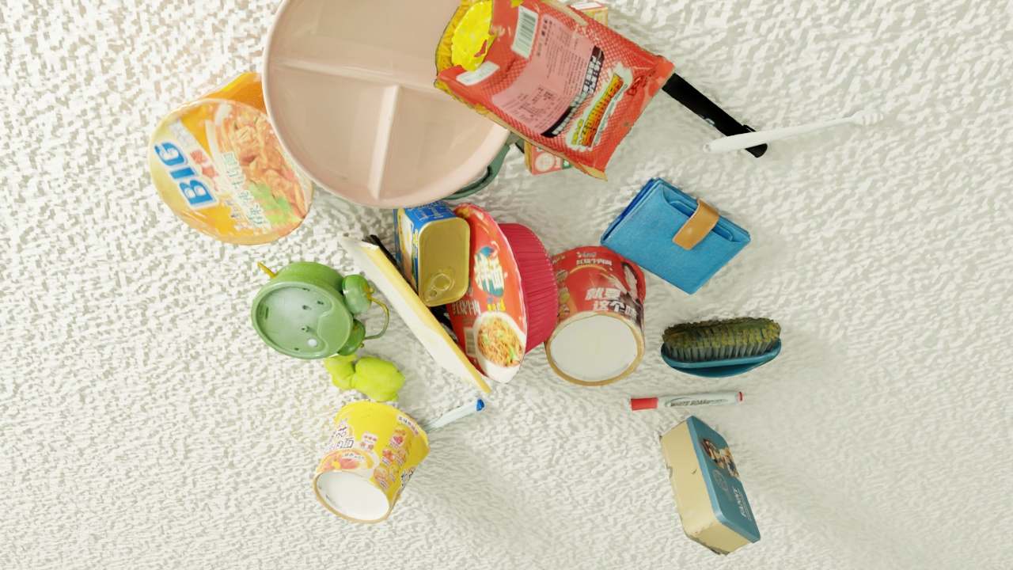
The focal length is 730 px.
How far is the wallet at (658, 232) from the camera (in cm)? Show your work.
Edge pixels: (627, 205), (726, 264)
Physical size parallel to the image plane ≈ 12.7 cm
Size in the image = sqrt((726 - 627)^2 + (264 - 205)^2) = 115 px
Depth = focal length * physical size / size in the image = 730 * 12.7 / 115 = 80.6 cm
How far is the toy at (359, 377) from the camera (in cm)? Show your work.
Edge pixels: (324, 361), (402, 387)
Physical size parallel to the image plane ≈ 10.6 cm
Size in the image = sqrt((402 - 324)^2 + (387 - 361)^2) = 82 px
Depth = focal length * physical size / size in the image = 730 * 10.6 / 82 = 94.4 cm
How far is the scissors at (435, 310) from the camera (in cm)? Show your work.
Edge pixels: (364, 236), (458, 340)
Physical size parallel to the image plane ≈ 16.8 cm
Size in the image = sqrt((458 - 364)^2 + (340 - 236)^2) = 140 px
Depth = focal length * physical size / size in the image = 730 * 16.8 / 140 = 87.6 cm
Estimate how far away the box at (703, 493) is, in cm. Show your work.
Edge pixels: (682, 421), (729, 553)
Physical size parallel to the image plane ≈ 18.2 cm
Size in the image = sqrt((729 - 682)^2 + (553 - 421)^2) = 140 px
Depth = focal length * physical size / size in the image = 730 * 18.2 / 140 = 94.9 cm
